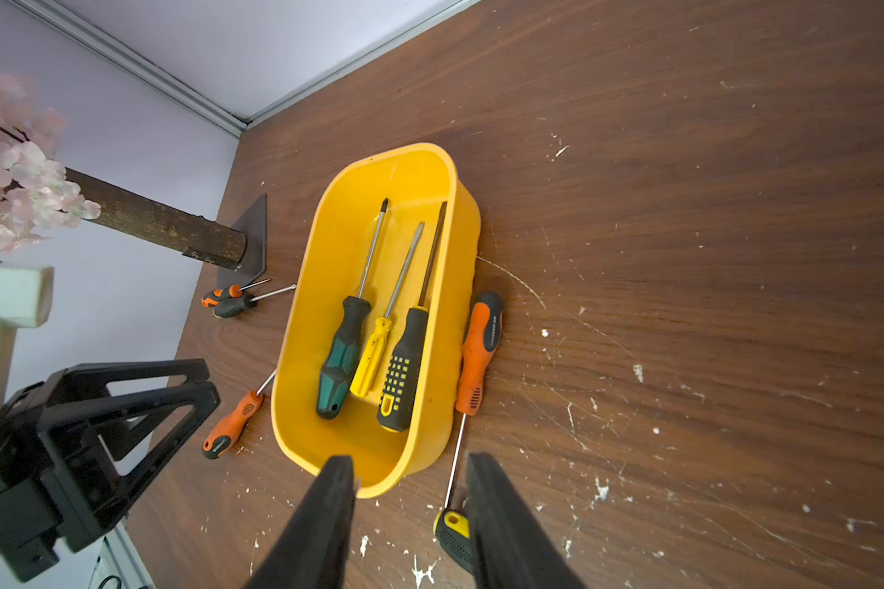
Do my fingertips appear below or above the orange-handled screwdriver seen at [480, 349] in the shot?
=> below
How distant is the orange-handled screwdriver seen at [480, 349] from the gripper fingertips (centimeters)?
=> 17.2
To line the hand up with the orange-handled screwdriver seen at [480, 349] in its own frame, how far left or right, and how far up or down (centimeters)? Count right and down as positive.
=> (6.0, 7.1)
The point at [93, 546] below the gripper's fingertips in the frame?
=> yes
